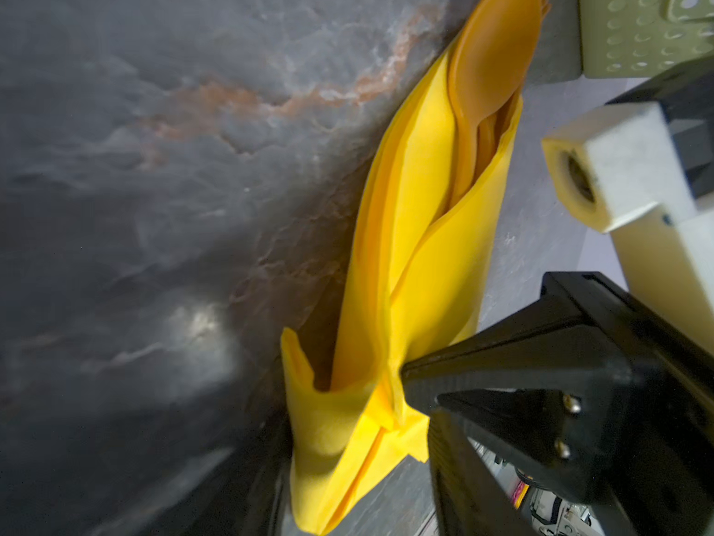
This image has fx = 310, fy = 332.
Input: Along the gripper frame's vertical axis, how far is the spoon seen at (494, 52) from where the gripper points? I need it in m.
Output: up by 0.10 m
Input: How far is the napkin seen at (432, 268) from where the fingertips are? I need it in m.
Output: approximately 0.07 m
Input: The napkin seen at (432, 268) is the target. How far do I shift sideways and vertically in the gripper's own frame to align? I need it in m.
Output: right by 0.04 m, up by 0.02 m
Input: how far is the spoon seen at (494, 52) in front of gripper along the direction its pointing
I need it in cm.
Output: approximately 8 cm
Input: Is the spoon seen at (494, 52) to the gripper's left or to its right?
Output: right
